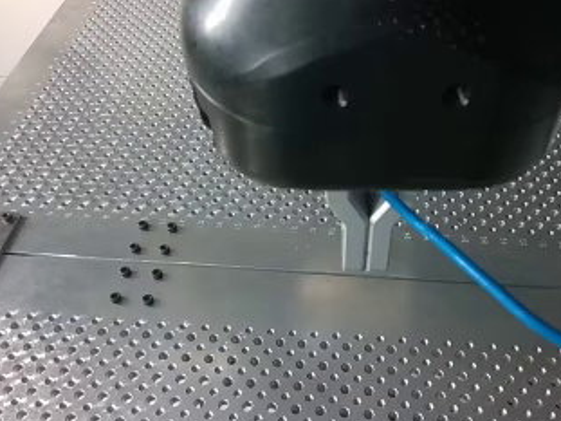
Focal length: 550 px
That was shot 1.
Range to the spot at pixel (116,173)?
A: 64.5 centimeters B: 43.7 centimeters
A
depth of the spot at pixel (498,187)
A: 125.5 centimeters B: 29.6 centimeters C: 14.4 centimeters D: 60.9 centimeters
D
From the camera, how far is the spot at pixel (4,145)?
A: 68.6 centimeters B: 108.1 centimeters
A
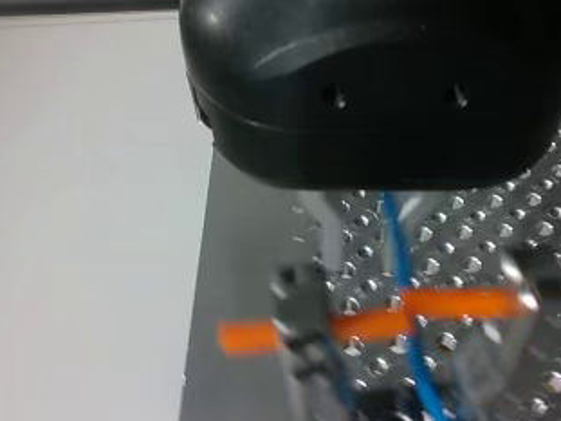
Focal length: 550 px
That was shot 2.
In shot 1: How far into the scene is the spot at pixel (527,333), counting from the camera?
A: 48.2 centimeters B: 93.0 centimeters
A
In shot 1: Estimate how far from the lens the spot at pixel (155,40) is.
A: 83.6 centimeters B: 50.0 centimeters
A
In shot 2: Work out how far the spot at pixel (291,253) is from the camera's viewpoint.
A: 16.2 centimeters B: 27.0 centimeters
B
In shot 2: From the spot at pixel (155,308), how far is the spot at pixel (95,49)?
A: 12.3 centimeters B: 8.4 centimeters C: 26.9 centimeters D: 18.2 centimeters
C
